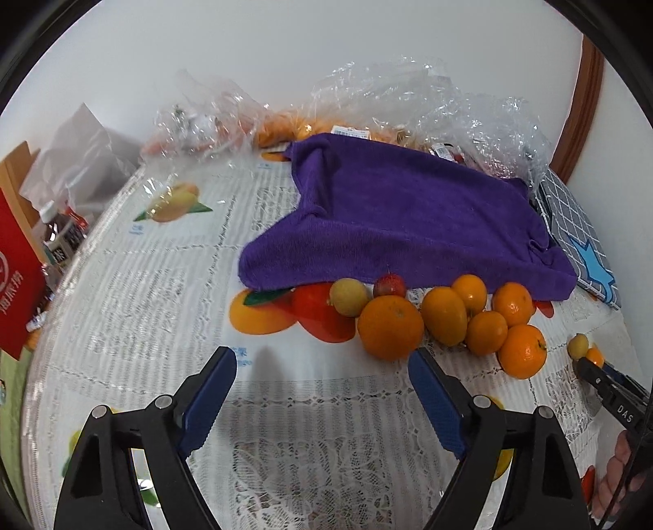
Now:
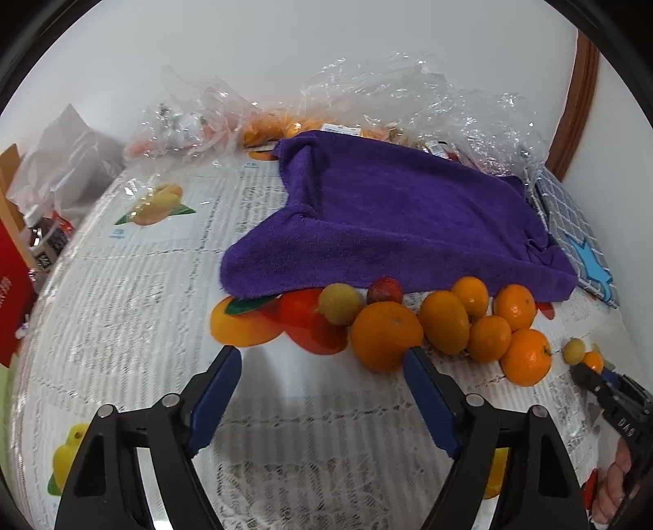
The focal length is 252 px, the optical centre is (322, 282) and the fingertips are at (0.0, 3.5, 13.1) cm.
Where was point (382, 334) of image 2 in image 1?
[386, 325]
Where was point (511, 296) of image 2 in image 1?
[508, 293]
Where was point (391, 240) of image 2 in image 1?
[397, 239]
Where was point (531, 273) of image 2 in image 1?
[529, 273]
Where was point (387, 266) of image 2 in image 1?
[392, 264]
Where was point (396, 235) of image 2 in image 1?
[402, 235]
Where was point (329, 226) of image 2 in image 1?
[340, 225]
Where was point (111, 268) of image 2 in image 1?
[131, 262]
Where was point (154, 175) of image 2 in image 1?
[172, 174]
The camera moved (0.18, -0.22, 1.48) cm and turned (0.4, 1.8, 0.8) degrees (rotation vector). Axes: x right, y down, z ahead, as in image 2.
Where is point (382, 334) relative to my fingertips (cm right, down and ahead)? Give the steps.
Match in image 1: (386, 325)
Lens distortion: small
Corrected for the turn = (386, 325) rotated by (-0.4, -1.8, -0.8) degrees = (378, 326)
Disparity in y = 326 - 334 = -8 px, too small to triangulate
Depth by eye ≈ 12.1 cm
Right of the camera ≈ 3.0 cm
Down from the camera ≈ 2.6 cm
Offset = (right, down, depth) - fingertips = (3.0, 2.6, 12.1) - (0.0, 3.5, 13.1) = (3.0, -0.9, -1.0) cm
If I closed now, would that point be between the fingertips? maybe
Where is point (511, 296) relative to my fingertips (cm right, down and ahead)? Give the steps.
Match in image 1: (508, 293)
Lens distortion: too large to triangulate
Depth by eye ≈ 15.5 cm
Right of the camera ≈ 14.6 cm
Down from the camera ≈ 1.0 cm
Offset = (right, down, depth) - fingertips = (14.6, 1.0, 15.5) - (0.0, 3.5, 13.1) = (14.6, -2.5, 2.4) cm
If I closed now, would that point be between the fingertips? no
